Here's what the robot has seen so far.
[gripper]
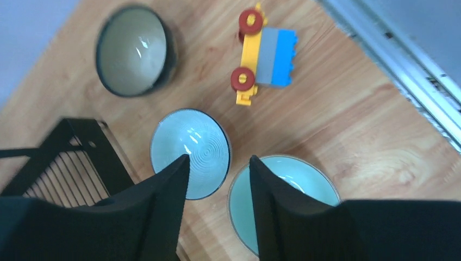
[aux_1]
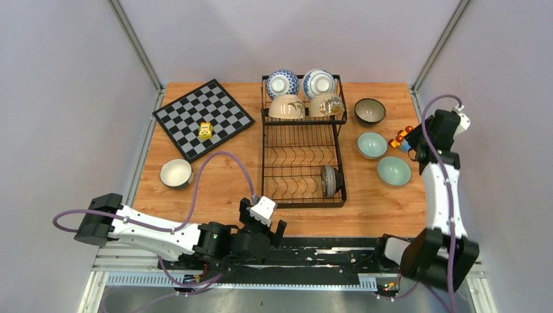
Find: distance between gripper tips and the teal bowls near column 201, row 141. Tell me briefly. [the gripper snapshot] The fingertips are 0.164 meters from the teal bowls near column 201, row 141.
